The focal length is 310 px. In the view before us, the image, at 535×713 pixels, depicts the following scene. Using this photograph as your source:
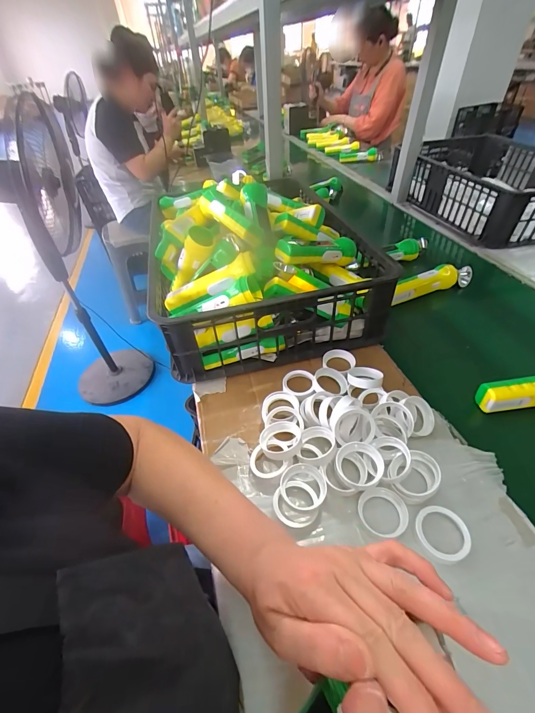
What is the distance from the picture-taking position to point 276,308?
0.466 metres

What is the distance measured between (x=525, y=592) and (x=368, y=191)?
1.243 metres

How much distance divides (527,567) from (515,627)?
0.196 feet

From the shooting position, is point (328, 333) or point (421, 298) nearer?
point (328, 333)

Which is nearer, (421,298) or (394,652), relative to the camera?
(394,652)

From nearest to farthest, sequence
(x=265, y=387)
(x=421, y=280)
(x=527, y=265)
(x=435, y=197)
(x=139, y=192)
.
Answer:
1. (x=265, y=387)
2. (x=421, y=280)
3. (x=527, y=265)
4. (x=435, y=197)
5. (x=139, y=192)

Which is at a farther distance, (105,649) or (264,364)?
(264,364)

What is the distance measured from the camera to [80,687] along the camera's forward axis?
5.63 inches

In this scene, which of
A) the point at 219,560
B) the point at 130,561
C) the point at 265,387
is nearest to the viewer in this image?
the point at 130,561

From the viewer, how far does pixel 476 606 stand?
0.984ft

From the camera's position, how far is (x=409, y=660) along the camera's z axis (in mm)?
163

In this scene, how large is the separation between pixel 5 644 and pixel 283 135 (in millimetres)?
2453

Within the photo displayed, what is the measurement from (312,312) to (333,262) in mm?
137

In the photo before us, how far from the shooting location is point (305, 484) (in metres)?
0.377

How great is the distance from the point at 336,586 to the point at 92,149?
71.92 inches

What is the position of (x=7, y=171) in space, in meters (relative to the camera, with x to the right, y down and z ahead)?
(-0.761, -0.541, 0.919)

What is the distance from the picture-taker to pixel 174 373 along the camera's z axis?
0.530 m

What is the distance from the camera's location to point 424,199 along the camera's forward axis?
1006 millimetres

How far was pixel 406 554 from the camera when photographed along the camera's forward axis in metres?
0.215

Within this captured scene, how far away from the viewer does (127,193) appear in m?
1.542

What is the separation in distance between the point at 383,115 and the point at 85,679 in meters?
2.430

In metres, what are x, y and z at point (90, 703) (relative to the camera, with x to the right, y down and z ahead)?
(-0.079, 0.155, 0.140)

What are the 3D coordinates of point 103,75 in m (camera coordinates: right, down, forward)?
(-0.777, -1.332, 1.486)
